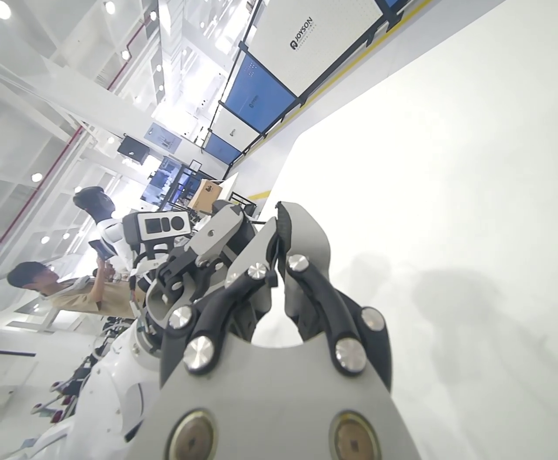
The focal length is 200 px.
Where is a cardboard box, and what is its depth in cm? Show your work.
Pixel: (208, 192)
Opposite edges: (198, 211), (212, 182)
Size in pixels = sqrt((212 - 198)**2 + (211 - 182)**2) = 32 px
Real size ~ 27.7 cm
Distance = focal length * real size / size in pixels = 200 * 27.7 / 32 = 173.1 cm
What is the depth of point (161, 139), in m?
4.851
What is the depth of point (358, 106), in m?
0.432
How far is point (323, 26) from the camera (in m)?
1.958
